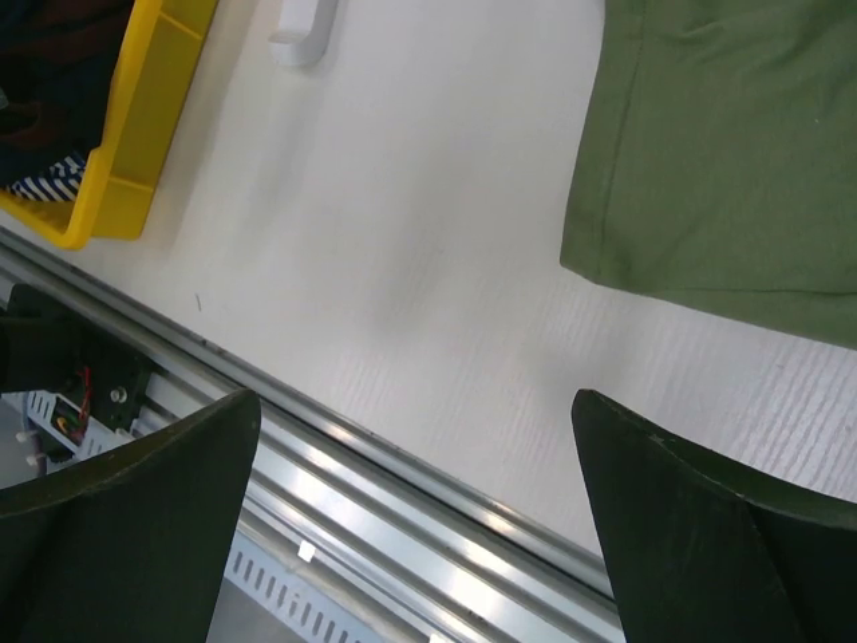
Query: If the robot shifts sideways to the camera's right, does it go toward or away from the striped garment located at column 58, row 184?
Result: away from
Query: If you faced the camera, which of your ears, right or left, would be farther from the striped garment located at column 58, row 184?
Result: left
